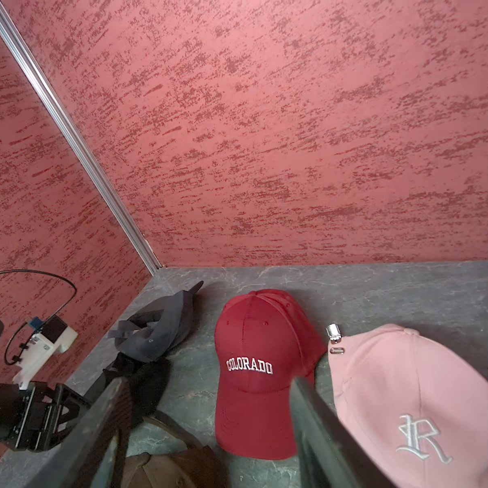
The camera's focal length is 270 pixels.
Operator: The arm must reach the red COLORADO cap @ (271, 348), starting from the pink cap @ (426, 415); which direction across the image is that, left or right?
A) right
B) left
Robot: B
Operator: Which piece, left or right, would the pink cap @ (426, 415) land in if the picture were sliced top to bottom at a point between the pink cap @ (426, 415) and the red COLORADO cap @ (271, 348)?
A) right
B) left
Robot: A
